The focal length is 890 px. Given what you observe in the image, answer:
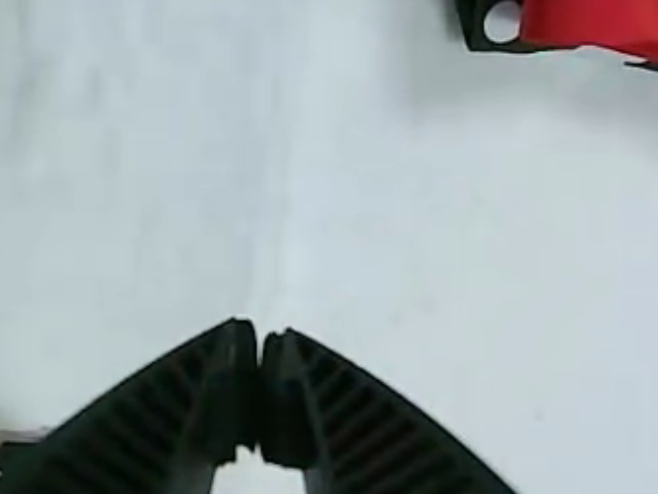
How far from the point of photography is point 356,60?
0.757 ft

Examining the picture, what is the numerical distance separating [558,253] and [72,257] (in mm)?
134

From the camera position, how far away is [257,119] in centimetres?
22.9

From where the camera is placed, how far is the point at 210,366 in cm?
12.4

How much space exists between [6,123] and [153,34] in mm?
42

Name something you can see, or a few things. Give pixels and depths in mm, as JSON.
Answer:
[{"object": "bare table", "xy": [60, 117], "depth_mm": 219}]

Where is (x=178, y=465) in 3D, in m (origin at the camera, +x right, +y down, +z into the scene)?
(-0.018, 0.026, 0.104)

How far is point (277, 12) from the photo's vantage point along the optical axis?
0.735ft

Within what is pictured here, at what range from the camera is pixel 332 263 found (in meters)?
0.242

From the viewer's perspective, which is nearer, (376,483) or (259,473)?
(376,483)

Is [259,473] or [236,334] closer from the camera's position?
[236,334]

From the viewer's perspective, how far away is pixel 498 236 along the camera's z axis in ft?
0.819

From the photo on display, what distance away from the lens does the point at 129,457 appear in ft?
0.340

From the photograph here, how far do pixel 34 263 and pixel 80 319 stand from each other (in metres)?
0.019

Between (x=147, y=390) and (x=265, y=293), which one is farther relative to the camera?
(x=265, y=293)

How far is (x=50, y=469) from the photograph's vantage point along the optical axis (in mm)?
100

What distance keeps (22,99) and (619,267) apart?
0.170m

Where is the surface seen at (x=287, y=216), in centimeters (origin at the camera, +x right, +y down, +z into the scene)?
(-1.1, -0.8, 23.6)
